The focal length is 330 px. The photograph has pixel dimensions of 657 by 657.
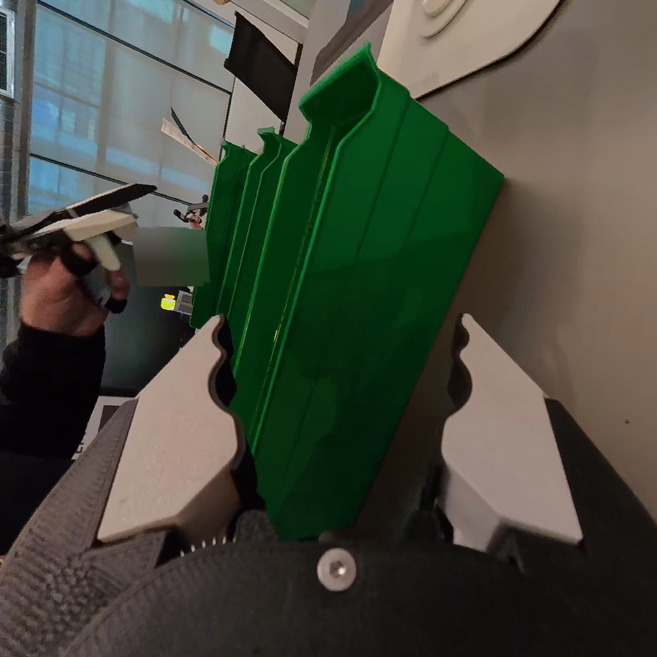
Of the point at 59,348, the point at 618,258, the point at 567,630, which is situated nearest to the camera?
the point at 567,630

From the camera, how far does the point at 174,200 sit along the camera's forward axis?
4.848 m

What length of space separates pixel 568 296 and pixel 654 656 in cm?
13.2

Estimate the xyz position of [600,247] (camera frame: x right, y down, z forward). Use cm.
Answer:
(11.4, -3.3, 13.4)

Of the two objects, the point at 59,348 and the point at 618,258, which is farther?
the point at 59,348

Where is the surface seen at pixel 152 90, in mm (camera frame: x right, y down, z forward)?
(-2215, -2992, 4402)

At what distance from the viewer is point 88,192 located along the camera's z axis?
446.5 centimetres

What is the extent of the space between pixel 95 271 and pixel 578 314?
481 millimetres

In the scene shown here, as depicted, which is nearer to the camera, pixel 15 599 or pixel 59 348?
pixel 15 599

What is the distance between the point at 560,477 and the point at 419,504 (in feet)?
0.507

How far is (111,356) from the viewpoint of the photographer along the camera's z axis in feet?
12.124

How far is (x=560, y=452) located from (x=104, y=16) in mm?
5949

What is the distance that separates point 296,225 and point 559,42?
17.3 cm

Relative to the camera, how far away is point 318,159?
230 millimetres

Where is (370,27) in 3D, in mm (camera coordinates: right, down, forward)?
(51, -352, 403)

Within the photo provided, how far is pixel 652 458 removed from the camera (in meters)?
0.106

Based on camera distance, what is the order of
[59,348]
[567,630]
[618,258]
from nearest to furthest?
[567,630] → [618,258] → [59,348]

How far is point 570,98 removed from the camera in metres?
0.159

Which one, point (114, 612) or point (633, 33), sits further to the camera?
point (633, 33)

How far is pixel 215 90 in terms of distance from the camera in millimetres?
4647

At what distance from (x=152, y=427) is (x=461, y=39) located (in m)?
0.307

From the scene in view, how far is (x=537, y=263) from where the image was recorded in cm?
15.7

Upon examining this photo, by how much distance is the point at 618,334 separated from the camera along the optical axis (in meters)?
0.122
